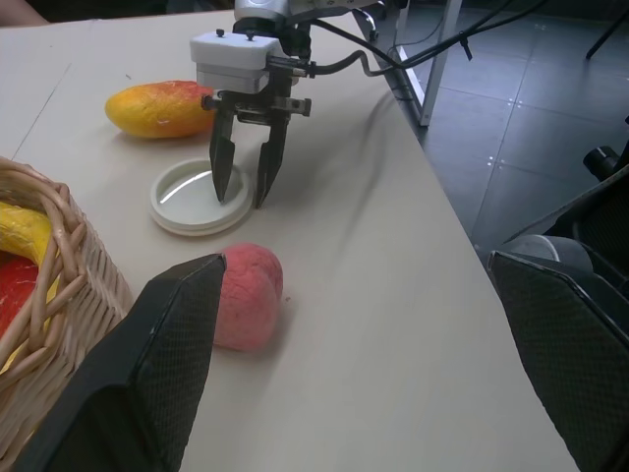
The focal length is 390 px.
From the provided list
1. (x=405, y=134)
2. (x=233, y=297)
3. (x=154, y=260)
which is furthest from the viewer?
(x=405, y=134)

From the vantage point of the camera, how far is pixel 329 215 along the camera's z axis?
12.32 inches

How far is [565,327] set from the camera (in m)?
0.072

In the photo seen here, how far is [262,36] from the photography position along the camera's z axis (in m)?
0.267

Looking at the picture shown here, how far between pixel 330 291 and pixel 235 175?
0.143m

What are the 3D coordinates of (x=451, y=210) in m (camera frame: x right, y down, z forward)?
(0.112, -0.022, 0.319)

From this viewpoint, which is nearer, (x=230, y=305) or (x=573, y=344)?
(x=573, y=344)

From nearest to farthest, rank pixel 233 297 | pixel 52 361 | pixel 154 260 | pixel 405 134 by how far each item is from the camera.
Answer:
pixel 52 361, pixel 233 297, pixel 154 260, pixel 405 134

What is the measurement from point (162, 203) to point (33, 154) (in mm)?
159

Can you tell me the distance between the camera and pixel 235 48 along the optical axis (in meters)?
0.235

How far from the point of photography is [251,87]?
25.0 cm

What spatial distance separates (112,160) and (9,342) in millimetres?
259

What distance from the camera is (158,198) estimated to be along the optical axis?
32.3cm

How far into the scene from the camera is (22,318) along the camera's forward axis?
0.141 meters

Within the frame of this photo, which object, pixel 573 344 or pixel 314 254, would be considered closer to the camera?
pixel 573 344

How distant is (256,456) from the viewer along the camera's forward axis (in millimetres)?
200

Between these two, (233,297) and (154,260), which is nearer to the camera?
(233,297)

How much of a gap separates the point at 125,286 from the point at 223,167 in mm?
119

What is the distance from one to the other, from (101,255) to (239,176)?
0.156 meters

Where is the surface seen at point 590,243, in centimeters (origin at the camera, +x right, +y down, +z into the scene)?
(30.8, 0.7, 43.2)

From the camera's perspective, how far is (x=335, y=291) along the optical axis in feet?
0.868

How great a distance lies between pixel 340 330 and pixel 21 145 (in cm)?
36.9

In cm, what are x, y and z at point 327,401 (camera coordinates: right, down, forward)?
(0.7, 9.2, 21.7)
